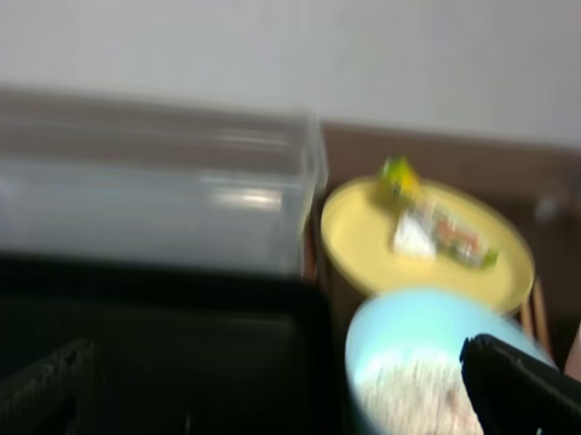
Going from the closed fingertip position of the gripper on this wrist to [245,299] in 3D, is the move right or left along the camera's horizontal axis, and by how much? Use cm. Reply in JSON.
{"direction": "left", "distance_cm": 2.9}

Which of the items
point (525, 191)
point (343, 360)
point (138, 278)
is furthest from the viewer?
point (525, 191)

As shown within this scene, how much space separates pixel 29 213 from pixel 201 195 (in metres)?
0.16

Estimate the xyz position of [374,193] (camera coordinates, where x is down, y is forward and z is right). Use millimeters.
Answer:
(-25, 420, 89)

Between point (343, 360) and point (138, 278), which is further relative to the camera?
point (138, 278)

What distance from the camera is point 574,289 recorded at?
0.35 metres

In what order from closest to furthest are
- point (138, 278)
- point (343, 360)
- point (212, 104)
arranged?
point (343, 360) < point (138, 278) < point (212, 104)

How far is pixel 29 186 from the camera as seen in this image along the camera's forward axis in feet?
1.25

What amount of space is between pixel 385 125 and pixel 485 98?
147mm

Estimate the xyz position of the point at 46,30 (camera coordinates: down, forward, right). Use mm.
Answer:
(-253, 517, -329)

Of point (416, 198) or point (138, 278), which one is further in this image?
point (416, 198)

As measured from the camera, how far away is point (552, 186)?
0.52 metres

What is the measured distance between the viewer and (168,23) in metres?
0.51

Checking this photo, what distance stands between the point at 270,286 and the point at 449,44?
0.45 m

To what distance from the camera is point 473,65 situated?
0.55 meters

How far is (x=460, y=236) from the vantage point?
14.24 inches

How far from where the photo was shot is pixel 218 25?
517 millimetres

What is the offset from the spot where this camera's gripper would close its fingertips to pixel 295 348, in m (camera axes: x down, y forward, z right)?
(0.057, 0.176, 0.007)

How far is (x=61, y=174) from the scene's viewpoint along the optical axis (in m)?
0.40

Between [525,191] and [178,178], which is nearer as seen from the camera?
[178,178]

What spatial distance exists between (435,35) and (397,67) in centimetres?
6.0

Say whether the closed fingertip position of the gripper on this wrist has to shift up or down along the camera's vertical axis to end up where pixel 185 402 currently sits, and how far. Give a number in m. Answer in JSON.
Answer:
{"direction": "down", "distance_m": 0.077}

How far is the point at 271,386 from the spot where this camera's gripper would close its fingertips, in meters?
0.17

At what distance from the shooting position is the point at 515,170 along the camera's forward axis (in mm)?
538

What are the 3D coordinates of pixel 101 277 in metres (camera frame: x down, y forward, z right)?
(0.042, 0.270, -0.132)

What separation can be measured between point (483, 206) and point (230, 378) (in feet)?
1.13

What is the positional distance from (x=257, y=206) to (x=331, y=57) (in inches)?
10.57
